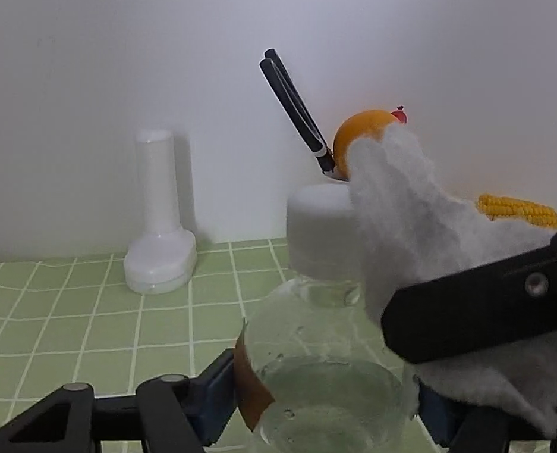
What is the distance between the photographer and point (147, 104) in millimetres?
373

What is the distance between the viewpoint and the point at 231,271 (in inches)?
14.89

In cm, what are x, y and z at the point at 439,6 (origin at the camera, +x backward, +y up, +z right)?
(-38.1, 21.9, 15.2)

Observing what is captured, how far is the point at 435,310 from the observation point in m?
0.093

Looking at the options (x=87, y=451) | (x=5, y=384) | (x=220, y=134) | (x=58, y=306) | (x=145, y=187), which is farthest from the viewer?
(x=220, y=134)

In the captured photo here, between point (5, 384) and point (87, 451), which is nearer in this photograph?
point (87, 451)

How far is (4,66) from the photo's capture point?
0.332 m

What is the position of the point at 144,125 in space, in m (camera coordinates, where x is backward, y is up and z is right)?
(-0.378, 0.089, -0.120)

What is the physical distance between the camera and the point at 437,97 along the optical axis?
0.414 metres

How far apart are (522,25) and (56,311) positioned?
52.6cm

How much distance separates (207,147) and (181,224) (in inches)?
3.00

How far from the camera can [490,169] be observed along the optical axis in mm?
453

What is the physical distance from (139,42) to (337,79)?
18.0 centimetres

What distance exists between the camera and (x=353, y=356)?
11.4 centimetres

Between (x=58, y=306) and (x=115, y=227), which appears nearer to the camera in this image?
(x=58, y=306)

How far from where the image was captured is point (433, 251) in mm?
101

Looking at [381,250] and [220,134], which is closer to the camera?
[381,250]

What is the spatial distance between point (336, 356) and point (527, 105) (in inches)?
17.58

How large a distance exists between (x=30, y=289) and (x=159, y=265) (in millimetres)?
124

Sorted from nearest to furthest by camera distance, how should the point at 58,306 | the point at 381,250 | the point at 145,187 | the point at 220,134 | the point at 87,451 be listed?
the point at 87,451
the point at 381,250
the point at 58,306
the point at 145,187
the point at 220,134

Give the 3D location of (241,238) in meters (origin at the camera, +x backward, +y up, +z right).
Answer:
(-0.434, -0.011, -0.036)

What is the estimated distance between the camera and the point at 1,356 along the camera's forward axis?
25.5 cm

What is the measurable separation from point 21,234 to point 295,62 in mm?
307
